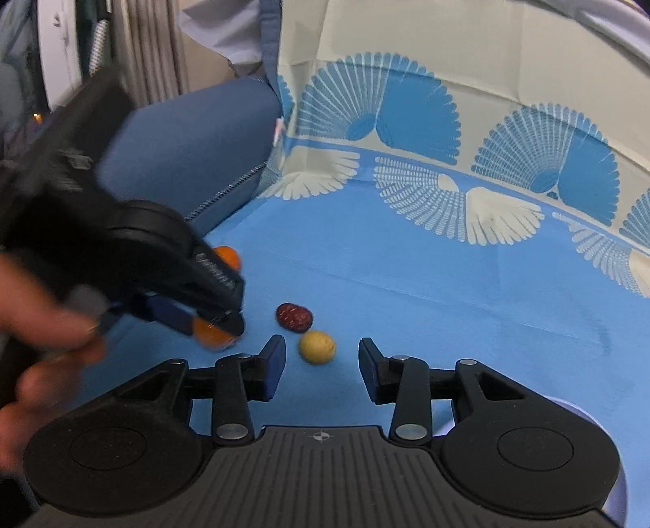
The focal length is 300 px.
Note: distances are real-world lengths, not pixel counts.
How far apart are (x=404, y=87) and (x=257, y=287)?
0.363 m

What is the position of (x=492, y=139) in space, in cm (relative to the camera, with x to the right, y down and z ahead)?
(25.9, -20.1, 37.7)

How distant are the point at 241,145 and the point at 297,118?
4.95 inches

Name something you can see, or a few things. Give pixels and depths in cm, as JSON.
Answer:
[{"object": "blue patterned cloth", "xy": [447, 276], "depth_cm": 30.5}, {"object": "yellow fruit", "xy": [317, 347], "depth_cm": 22.8}, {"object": "date", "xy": [294, 316], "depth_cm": 25.4}]

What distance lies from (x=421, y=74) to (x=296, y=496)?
0.495m

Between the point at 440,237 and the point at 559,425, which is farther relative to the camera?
the point at 440,237

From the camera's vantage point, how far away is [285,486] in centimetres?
4.2

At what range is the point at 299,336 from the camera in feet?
0.842

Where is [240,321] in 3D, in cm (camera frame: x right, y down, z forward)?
(-6.0, 3.6, 21.4)

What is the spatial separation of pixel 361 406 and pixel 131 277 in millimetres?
176

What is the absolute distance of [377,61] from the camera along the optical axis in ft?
1.251

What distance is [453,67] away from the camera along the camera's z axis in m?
0.346

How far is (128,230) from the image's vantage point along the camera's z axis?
104 millimetres

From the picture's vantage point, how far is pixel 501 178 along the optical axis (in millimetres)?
400

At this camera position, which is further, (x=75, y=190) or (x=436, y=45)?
(x=436, y=45)

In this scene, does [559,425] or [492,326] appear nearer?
[559,425]

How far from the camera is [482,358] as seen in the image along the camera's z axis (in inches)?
9.08

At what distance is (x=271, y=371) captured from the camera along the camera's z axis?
10.7 cm
